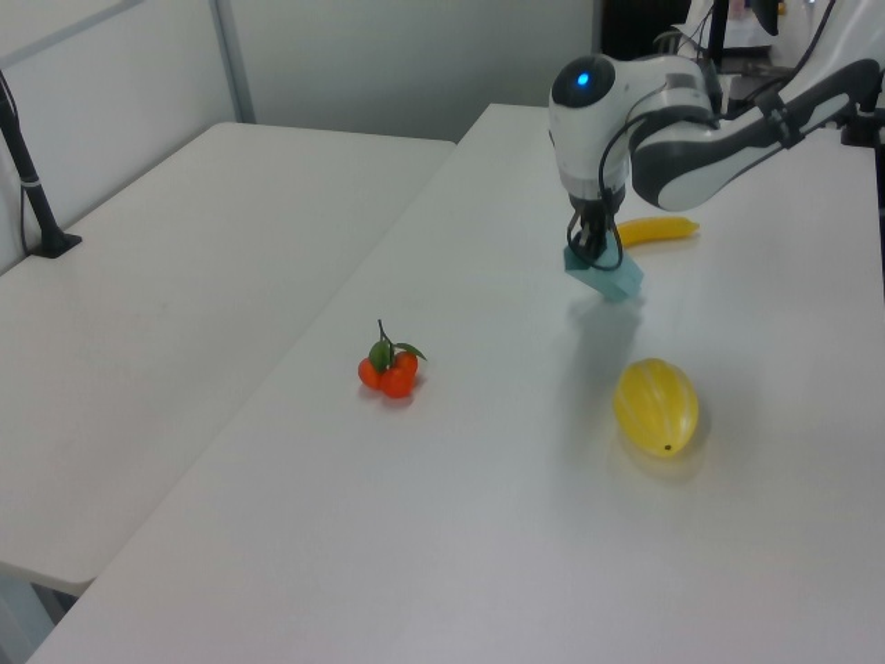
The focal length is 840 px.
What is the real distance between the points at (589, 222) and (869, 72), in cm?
38.4
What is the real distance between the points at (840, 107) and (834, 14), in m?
0.089
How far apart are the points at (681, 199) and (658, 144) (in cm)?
6.4
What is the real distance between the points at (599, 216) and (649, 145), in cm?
19.9
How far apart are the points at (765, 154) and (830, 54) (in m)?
0.112
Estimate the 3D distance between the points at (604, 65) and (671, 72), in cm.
7.8
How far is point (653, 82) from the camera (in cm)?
91.6
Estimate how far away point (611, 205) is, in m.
1.081
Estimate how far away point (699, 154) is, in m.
0.874
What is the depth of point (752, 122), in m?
0.855
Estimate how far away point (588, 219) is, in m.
1.108
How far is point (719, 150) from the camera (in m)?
0.870
